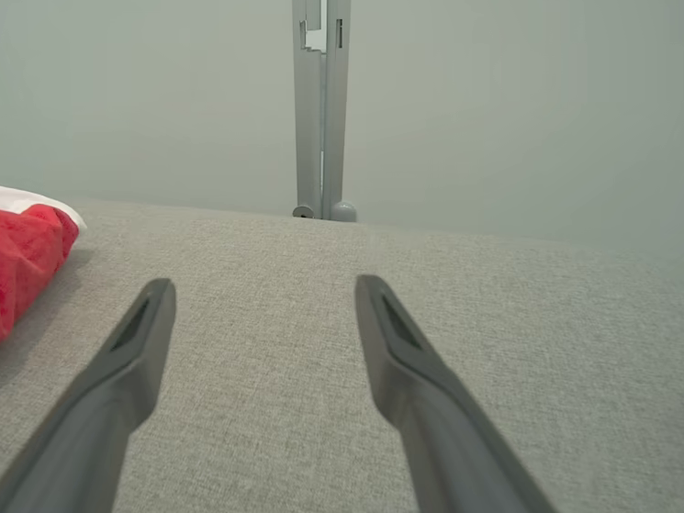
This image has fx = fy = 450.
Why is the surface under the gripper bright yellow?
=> It isn't yellow; it's grey.
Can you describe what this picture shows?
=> Two grey gripper fingers reach over a grey textured surface, with a red and white soft-looking item at the left edge and a metal post in front of pale panels at the back.
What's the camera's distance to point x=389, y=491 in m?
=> It's roughly 0.183 m from the lens.
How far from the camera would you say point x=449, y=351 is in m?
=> Roughly 0.253 m from the viewpoint.
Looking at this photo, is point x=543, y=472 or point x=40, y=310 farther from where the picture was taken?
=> I'd go with point x=40, y=310.
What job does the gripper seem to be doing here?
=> Possibly handling fabric; it's unclear
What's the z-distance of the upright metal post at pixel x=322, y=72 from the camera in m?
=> It's 0.636 m away.
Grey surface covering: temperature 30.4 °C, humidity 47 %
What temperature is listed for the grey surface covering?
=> 30.4 °C
